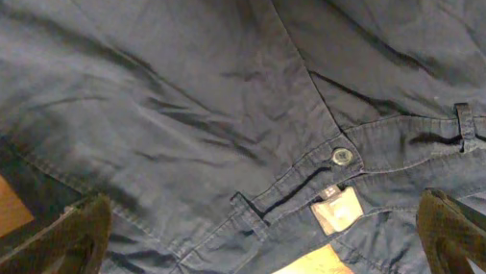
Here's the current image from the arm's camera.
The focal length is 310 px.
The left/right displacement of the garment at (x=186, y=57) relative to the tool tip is 7 cm to the left.
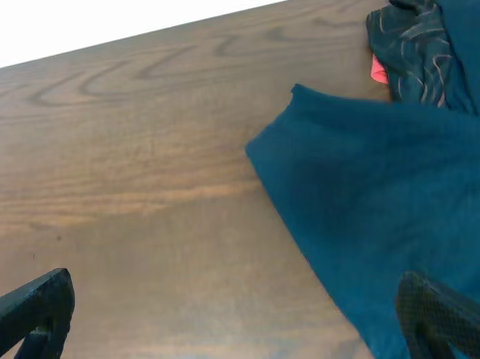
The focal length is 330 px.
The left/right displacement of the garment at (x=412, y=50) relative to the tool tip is 23 cm to the right.
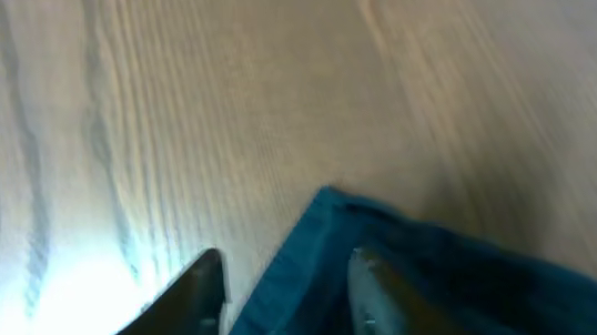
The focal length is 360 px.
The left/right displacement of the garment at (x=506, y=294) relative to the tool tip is 13 cm to the right.
